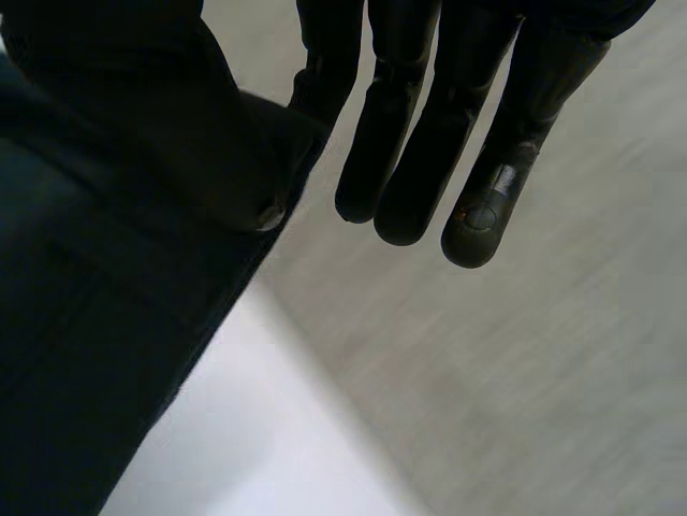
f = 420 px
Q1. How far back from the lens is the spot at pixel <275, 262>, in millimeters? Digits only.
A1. 678

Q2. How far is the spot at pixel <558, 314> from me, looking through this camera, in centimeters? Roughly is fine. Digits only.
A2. 54

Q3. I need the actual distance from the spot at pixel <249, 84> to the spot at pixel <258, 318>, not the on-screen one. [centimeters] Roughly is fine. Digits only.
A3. 38

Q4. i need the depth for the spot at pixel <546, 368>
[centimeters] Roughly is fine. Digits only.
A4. 55

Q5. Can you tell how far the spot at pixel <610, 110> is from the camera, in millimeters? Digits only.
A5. 520

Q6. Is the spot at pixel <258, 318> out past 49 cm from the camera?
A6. Yes

